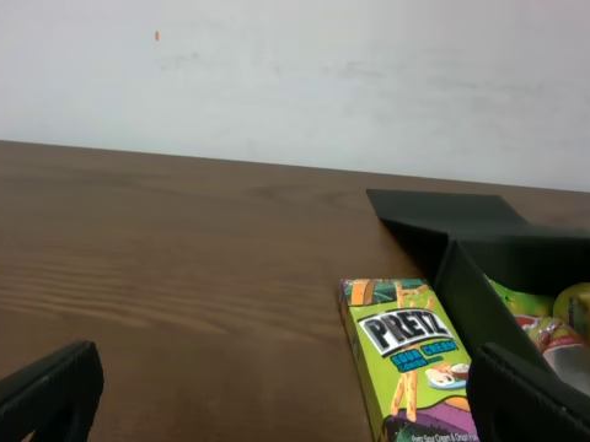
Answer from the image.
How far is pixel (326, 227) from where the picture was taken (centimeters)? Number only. 47.6
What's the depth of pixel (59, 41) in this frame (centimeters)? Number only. 55.7
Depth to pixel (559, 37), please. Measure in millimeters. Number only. 532
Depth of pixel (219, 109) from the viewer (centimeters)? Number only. 59.6
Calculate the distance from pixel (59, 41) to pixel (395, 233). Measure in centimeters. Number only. 53.7
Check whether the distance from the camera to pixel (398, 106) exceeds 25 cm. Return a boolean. true
